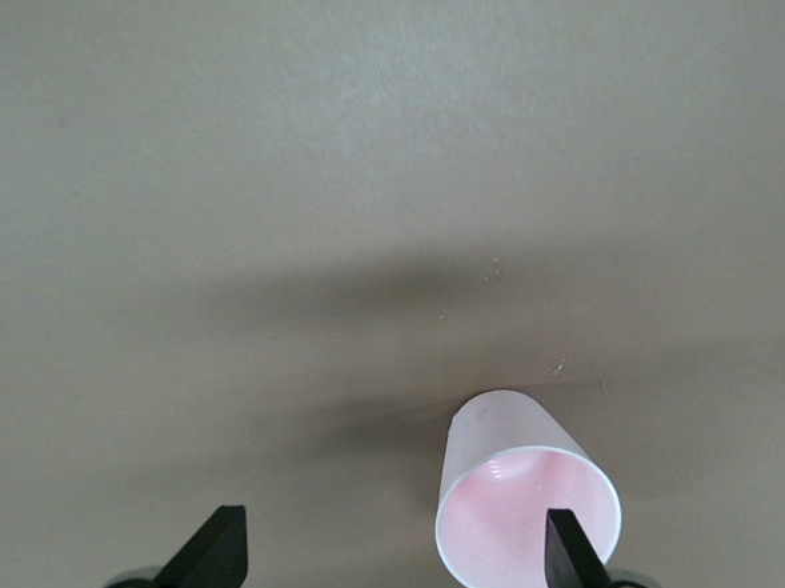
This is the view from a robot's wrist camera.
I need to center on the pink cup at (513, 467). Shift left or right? Right!
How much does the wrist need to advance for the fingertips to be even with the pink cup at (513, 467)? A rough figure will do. It's 5in.
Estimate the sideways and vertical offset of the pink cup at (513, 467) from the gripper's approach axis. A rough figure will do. The gripper should go 2in right and 1in down.
